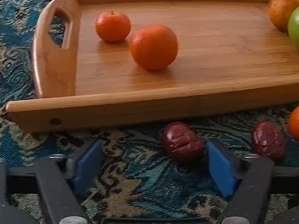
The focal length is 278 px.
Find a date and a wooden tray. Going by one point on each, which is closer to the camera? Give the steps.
Date: at (181, 142), depth: about 15.6 cm
Wooden tray: at (231, 98), depth: about 18.7 cm
Depths: 15.6 < 18.7
Closer to the camera: date
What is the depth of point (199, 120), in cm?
19.5
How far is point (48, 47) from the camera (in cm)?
21.5
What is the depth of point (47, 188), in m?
0.075
